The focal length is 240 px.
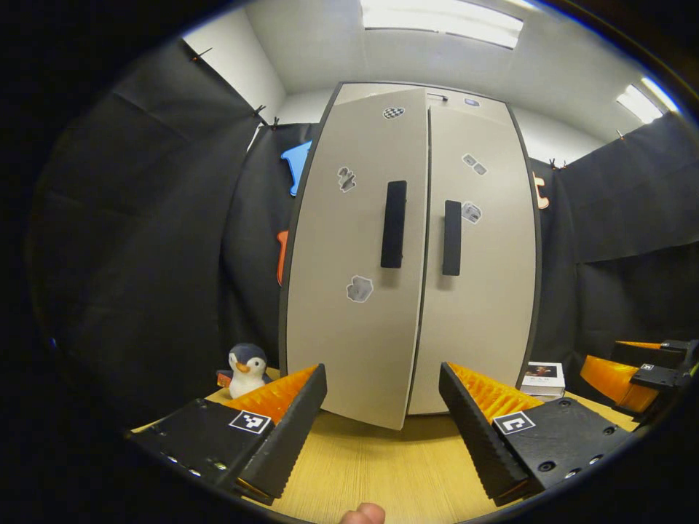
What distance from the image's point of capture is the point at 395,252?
306 millimetres

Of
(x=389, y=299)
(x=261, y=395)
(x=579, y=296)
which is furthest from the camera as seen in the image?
(x=579, y=296)

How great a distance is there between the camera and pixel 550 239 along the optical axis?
77.8 centimetres

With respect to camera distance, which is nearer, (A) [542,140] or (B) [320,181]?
(B) [320,181]

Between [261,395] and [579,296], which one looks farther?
[579,296]

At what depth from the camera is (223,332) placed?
2.742 ft

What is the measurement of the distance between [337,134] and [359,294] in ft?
1.154

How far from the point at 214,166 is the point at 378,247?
0.853 meters

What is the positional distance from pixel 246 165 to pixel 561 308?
164.3 cm

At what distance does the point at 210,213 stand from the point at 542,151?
5.670ft

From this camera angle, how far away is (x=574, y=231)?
0.732 meters

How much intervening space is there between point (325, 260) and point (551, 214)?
1.121 meters

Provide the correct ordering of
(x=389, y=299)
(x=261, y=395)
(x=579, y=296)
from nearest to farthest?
(x=261, y=395), (x=389, y=299), (x=579, y=296)

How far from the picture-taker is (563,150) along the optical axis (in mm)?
808

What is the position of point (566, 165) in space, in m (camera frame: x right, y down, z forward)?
(1.125, -0.617, 0.728)

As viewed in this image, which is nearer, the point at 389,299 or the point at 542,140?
the point at 389,299

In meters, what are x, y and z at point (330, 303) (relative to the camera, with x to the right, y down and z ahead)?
(-0.030, 0.070, 0.346)

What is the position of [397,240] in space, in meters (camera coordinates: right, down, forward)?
(0.063, -0.033, 0.306)

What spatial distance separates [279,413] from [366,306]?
0.239 metres

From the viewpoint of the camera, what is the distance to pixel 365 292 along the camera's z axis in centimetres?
32.1

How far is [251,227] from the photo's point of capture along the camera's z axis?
0.868m

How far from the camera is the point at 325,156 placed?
403 millimetres

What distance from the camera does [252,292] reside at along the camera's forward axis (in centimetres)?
82.5
